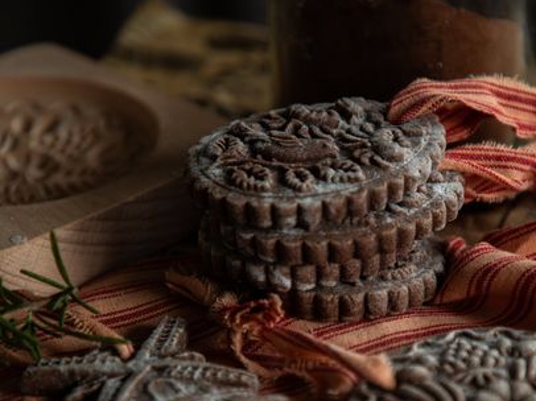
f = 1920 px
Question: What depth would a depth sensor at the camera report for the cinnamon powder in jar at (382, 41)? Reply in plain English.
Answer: I'd estimate 64.9 centimetres.

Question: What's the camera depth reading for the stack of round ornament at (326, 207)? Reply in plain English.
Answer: Somewhere near 57.0 centimetres.

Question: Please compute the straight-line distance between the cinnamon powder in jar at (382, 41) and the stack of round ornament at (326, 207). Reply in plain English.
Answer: It's about 10.1 centimetres.

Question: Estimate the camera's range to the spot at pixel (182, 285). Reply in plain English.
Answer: 61.1 centimetres or so.

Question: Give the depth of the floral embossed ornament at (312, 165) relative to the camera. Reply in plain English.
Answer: Close to 58.2 centimetres.

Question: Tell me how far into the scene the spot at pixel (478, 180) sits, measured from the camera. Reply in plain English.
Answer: It's roughly 64.0 centimetres from the lens.

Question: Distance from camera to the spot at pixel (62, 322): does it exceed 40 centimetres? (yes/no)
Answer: yes

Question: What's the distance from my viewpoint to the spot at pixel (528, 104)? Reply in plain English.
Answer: I'd say 64.2 centimetres.

